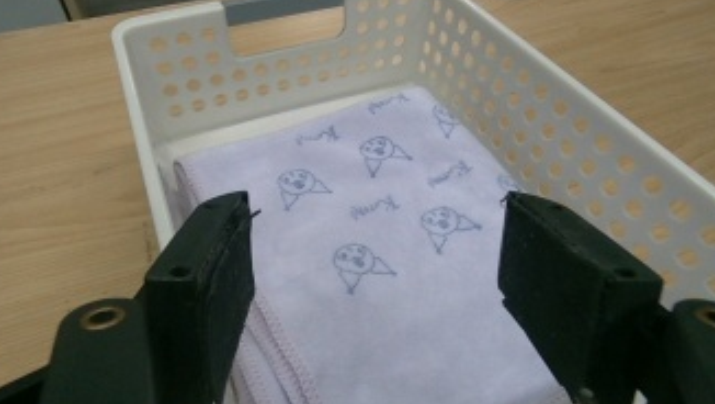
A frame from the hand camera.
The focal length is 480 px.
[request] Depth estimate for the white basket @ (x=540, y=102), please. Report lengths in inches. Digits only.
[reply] 10.4
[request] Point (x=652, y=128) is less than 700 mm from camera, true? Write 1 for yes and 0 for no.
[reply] 1
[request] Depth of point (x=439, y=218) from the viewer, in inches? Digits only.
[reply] 9.9
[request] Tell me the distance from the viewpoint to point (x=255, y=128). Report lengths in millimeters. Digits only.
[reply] 328
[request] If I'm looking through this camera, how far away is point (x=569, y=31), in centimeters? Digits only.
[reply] 44.8
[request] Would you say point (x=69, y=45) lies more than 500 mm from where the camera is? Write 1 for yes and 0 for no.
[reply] 0
